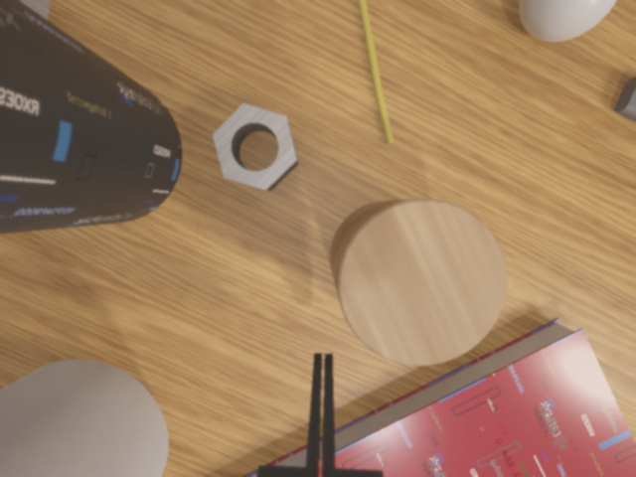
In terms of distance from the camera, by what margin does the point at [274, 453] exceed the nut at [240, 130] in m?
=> 0.029 meters
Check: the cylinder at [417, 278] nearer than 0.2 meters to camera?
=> Yes
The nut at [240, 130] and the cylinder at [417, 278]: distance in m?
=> 0.096 meters
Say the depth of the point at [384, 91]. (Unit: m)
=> 0.157 meters
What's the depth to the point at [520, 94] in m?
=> 0.158 meters
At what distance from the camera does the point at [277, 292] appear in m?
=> 0.166 meters
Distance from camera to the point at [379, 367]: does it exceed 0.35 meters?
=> No
